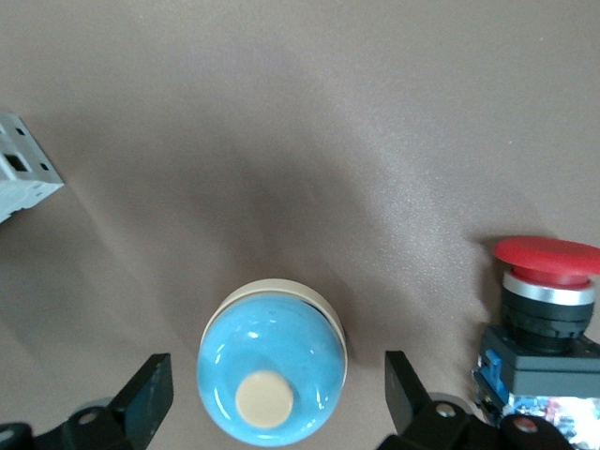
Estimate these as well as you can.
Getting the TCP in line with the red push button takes 95 millimetres to the right and 39 millimetres up.
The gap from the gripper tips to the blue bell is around 40 millimetres.
